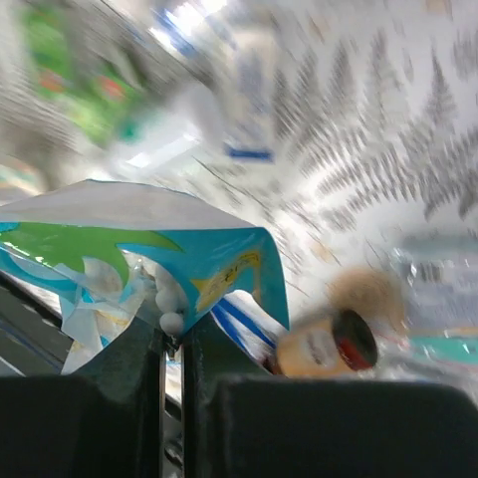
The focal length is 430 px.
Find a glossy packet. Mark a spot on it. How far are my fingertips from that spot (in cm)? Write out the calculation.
Where the fingertips would meet: at (175, 297), depth ≈ 14.9 cm
Glossy packet: at (37, 238), depth ≈ 10.4 cm
Ahead = object depth - fingertip depth = 10.4 - 14.9 = -4.5 cm
Right of the fingertips ≈ -3.3 cm
Down from the fingertips ≈ -2.0 cm
Distance = √(ahead² + right² + down²) = √((-4.5)² + (-3.3)² + (-2.0)²) = 5.9 cm
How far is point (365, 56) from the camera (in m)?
0.242
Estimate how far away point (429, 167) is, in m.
0.257
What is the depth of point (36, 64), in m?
0.310
